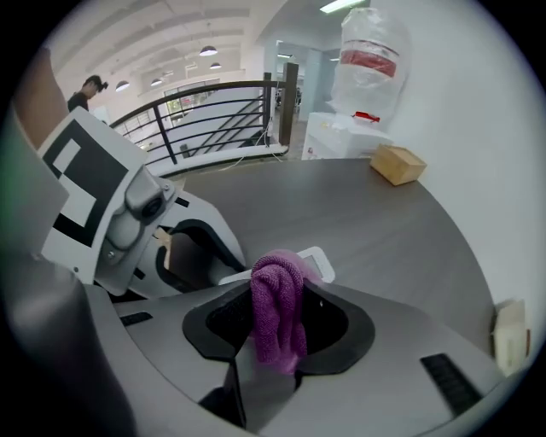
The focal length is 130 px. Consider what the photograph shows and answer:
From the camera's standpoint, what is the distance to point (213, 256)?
6.64 inches

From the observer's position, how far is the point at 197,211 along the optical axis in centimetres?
11.5

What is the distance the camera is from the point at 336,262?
0.554ft

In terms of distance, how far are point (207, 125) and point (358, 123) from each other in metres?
2.525

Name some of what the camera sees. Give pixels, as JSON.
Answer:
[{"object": "black metal railing", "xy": [217, 119]}]

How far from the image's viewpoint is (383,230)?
0.675 ft

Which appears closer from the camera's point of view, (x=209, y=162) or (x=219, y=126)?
(x=209, y=162)

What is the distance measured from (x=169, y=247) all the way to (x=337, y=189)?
0.343m

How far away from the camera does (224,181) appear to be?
0.270 metres

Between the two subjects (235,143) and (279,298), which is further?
(235,143)

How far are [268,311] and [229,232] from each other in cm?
9.3

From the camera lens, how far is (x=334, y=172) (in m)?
0.311

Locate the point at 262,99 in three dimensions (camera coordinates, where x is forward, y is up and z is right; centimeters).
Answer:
(133.1, 153.3, -20.1)

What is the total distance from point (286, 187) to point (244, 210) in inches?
3.96

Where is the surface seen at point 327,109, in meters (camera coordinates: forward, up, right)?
(2.623, 2.753, 1.271)

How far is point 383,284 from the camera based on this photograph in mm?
145

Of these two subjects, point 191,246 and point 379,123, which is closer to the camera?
point 191,246

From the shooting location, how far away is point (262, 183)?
26.9 centimetres
